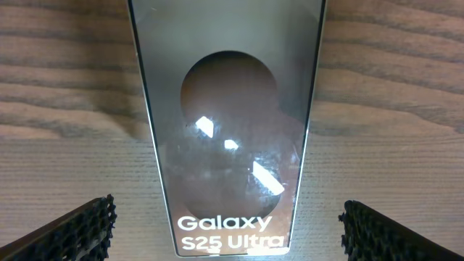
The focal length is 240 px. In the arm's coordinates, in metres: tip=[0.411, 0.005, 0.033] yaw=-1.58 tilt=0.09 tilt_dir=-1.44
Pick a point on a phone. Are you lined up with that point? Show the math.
Phone: at (228, 51)
Going straight down, the gripper lands at: (225, 165)
Error right in the image ≈ 0.001 m
Error up in the image ≈ 0.059 m
Image right, in the arm's axes = (cos(yaw), sin(yaw)) = (cos(-1.58), sin(-1.58)) = (-0.009, -1.000)
Image up, in the arm's axes = (-sin(yaw), cos(yaw)) = (1.000, -0.009)
Move = error right × image right + error up × image up = 0.001 × (-0.009, -1.000) + 0.059 × (1.000, -0.009) = (0.059, -0.002) m
Goal = tip + move = (0.411, 0.005) + (0.059, -0.002) = (0.470, 0.003) m
Length of the move = √(0.059² + (-0.002)²) = 0.059 m
Lined up (within 0.02 m)? 0.059 ≥ 0.02, so no
